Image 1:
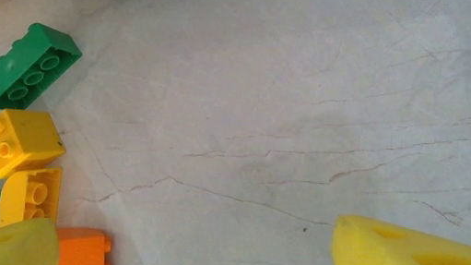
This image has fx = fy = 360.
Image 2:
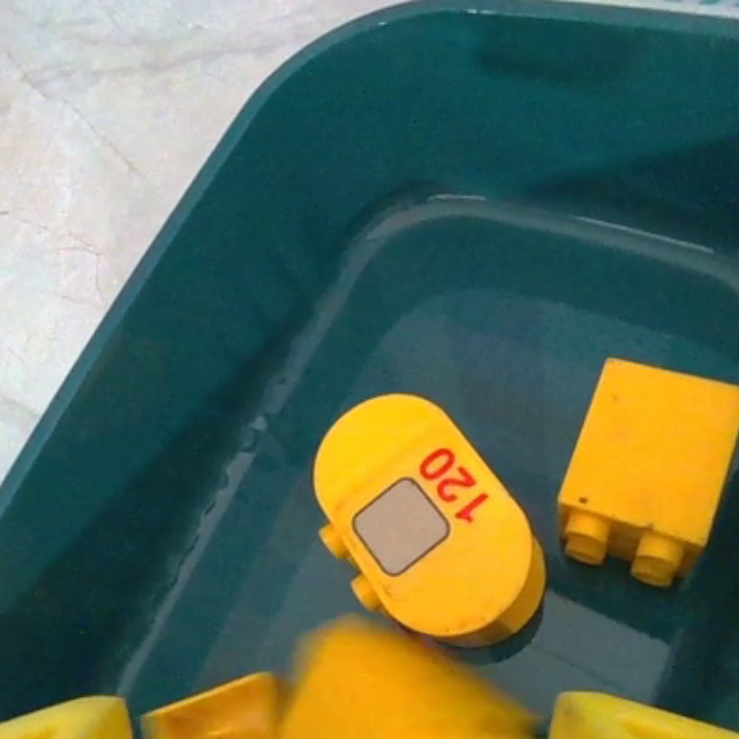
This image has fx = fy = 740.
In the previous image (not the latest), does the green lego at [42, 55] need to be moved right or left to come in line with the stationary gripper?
Right
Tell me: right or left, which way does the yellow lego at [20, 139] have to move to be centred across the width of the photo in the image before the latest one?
Right
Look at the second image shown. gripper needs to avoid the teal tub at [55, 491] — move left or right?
Right
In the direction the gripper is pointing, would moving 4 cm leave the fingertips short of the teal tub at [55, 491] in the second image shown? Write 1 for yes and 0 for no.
1
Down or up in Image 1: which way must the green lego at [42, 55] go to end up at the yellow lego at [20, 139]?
Down
